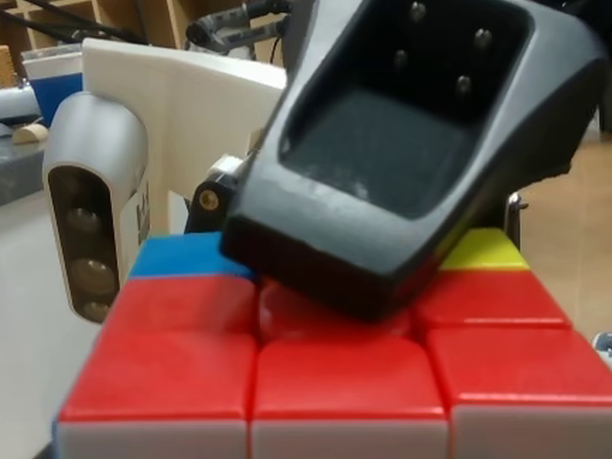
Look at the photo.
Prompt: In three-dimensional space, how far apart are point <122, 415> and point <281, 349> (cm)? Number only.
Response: 1.9

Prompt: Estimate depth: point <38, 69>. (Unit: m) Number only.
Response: 1.151

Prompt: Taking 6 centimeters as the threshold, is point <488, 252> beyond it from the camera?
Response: Yep

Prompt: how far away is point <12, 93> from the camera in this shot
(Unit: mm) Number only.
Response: 1211

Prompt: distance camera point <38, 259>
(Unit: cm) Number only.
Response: 92.7

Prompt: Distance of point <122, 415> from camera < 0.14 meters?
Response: Yep

